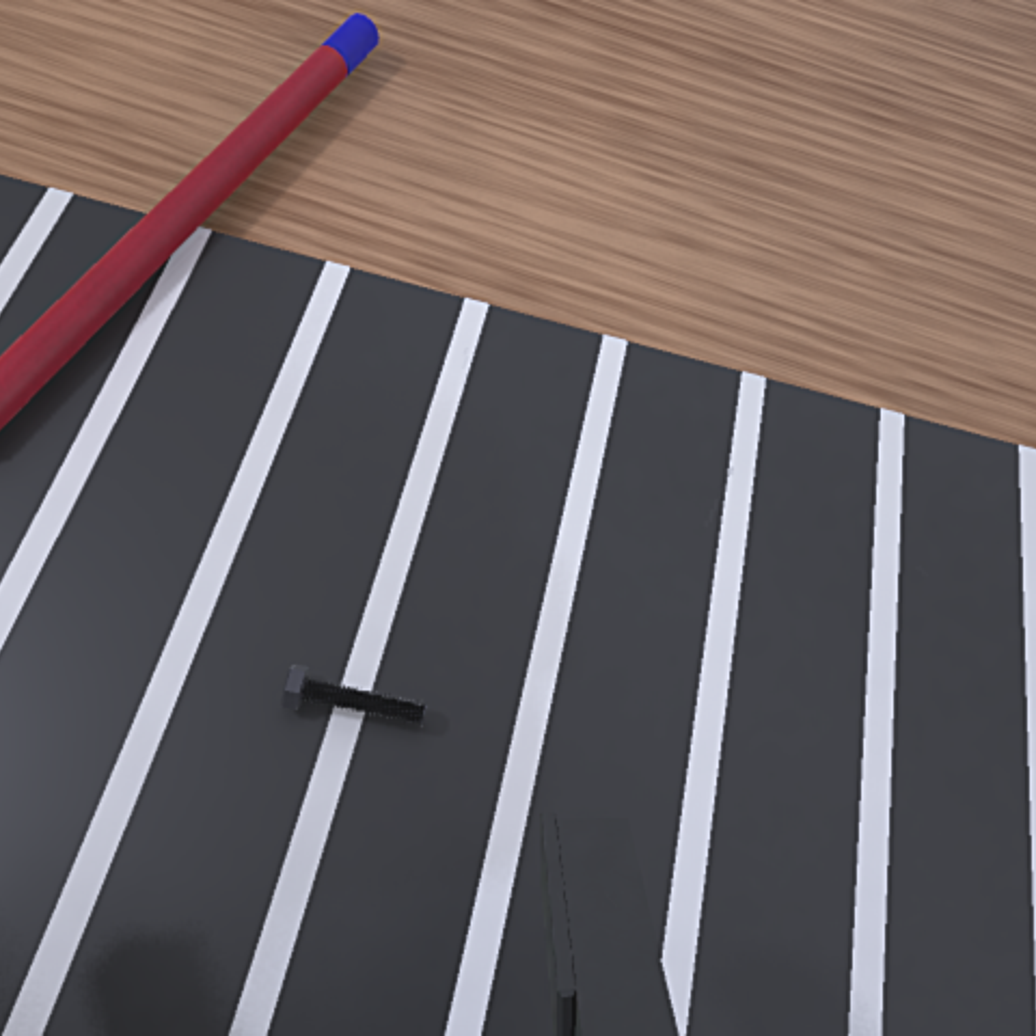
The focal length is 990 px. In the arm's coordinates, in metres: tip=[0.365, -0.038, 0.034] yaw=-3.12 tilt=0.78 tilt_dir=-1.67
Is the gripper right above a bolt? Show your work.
Bolt: at (346, 698)
Going straight down, the gripper lands at: (271, 885)
Error right in the picture ≈ 0.010 m
Error up in the picture ≈ 0.027 m
Picture right, in the arm's axes = (cos(yaw), sin(yaw)) = (cos(-3.12), sin(-3.12)) = (-1.000, -0.022)
Picture up, in the arm's axes = (-sin(yaw), cos(yaw)) = (0.022, -1.000)
Move = error right × picture right + error up × picture up = 0.010 × (-1.000, -0.022) + 0.027 × (0.022, -1.000) = (-0.009, -0.027) m
Goal = tip + move = (0.365, -0.038) + (-0.009, -0.027) = (0.356, -0.065) m
Length of the move = √((-0.009)² + (-0.027)²) = 0.028 m
Lined up (within 0.02 m)? 0.028 ≥ 0.02, so no
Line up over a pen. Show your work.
Pen: at (134, 257)
Going straight down, the gripper lands at: (271, 885)
Error right in the picture ≈ -0.035 m
Error up in the picture ≈ 0.110 m
Picture right, in the arm's axes = (cos(yaw), sin(yaw)) = (cos(-3.12), sin(-3.12)) = (-1.000, -0.022)
Picture up, in the arm's axes = (-sin(yaw), cos(yaw)) = (0.022, -1.000)
Move = error right × picture right + error up × picture up = -0.035 × (-1.000, -0.022) + 0.110 × (0.022, -1.000) = (0.037, -0.109) m
Goal = tip + move = (0.365, -0.038) + (0.037, -0.109) = (0.402, -0.147) m
Length of the move = √(0.037² + (-0.109)²) = 0.115 m
Lined up already (within 0.02 m)? 0.115 ≥ 0.02, so no
